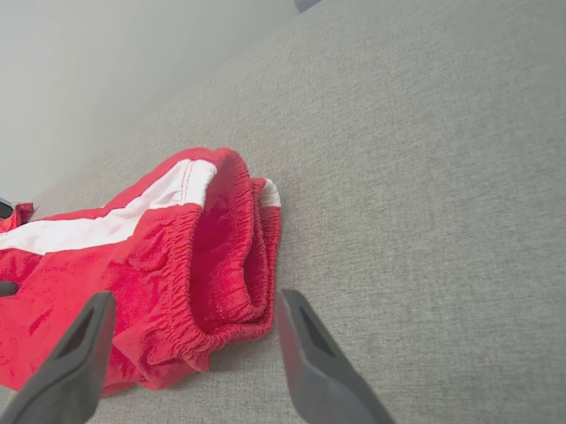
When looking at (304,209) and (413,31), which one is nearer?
(304,209)

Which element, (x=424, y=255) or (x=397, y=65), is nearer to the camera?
(x=424, y=255)

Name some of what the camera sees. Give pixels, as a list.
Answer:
- garment (125,267)

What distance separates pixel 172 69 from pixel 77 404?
710 mm

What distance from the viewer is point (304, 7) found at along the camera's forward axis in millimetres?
628

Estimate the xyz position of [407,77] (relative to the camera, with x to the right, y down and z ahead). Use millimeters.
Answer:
(69, -77, 255)

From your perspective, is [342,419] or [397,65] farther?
[397,65]

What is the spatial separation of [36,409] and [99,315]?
0.089 feet

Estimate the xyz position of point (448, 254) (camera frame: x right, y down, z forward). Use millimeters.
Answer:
(68, 18, 187)

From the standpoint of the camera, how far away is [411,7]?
29.0 cm

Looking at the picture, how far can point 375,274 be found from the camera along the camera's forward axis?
7.81 inches

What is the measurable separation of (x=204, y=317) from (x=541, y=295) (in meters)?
0.136

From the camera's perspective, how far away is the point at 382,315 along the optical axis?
7.33 inches

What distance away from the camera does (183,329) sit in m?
0.182

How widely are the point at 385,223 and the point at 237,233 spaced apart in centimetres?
7.2

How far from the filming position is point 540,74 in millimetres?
211

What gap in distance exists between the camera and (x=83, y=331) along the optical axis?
0.080 metres

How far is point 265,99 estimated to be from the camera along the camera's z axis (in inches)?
12.82
